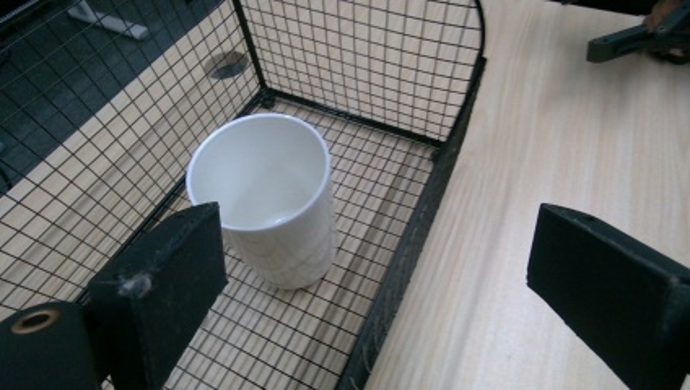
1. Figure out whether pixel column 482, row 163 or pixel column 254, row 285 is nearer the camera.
pixel column 254, row 285
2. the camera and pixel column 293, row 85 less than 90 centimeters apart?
Yes.
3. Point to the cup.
column 266, row 199
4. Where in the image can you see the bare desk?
column 521, row 147
